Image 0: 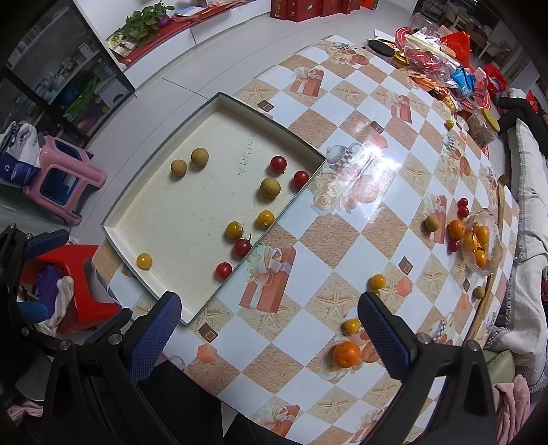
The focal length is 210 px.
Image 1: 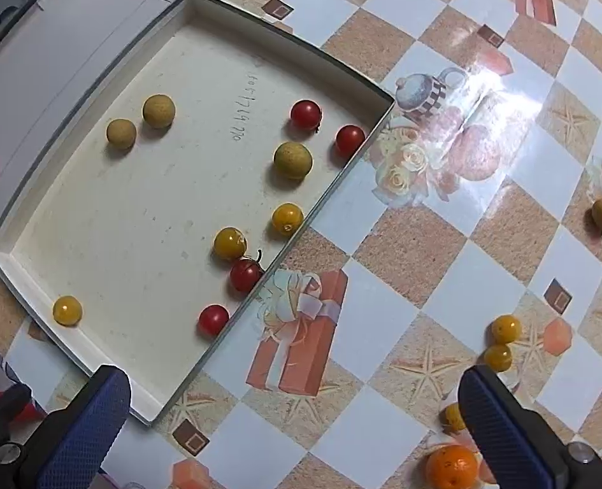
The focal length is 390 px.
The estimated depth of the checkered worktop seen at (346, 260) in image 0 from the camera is 11 in.
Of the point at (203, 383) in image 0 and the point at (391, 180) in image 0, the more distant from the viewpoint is the point at (391, 180) in image 0.
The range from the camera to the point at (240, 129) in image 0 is 12 in.
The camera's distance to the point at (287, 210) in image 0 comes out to 11 in.
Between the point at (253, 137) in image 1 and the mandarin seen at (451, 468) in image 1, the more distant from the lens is the point at (253, 137) in image 1.
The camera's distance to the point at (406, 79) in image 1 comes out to 12 in.
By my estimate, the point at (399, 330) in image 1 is 11 in from the camera.
